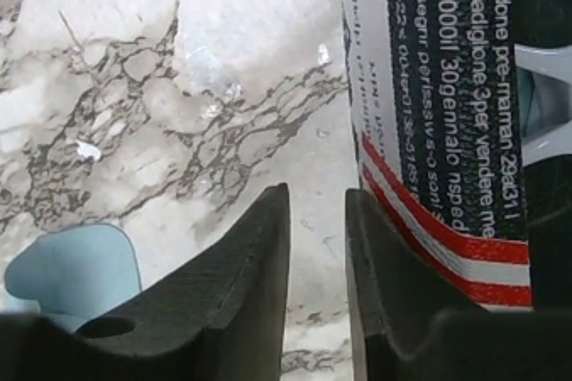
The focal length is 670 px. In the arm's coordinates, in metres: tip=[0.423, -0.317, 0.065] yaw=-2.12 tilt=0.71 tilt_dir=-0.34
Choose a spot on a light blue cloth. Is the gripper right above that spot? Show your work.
Light blue cloth: pixel (77, 271)
Spot straight below the gripper: (357, 153)
Offset right in the picture ≈ -0.095 m
Offset up in the picture ≈ -0.045 m
Picture right, in the arm's axes = (cos(yaw), sin(yaw)) = (cos(-2.12), sin(-2.12)) = (-0.522, -0.853)
Picture up, in the arm's axes = (-sin(yaw), cos(yaw)) = (0.853, -0.522)
Move = offset right * picture right + offset up * picture up = -0.095 * (-0.522, -0.853) + (-0.045) * (0.853, -0.522) = (0.011, 0.105) m
Goal = tip + move = (0.423, -0.317) + (0.011, 0.105) = (0.434, -0.212) m
Distance to move = sqrt(0.011^2 + 0.105^2) = 0.106 m
Lined up (within 0.02 m)? 0.106 >= 0.02, so no
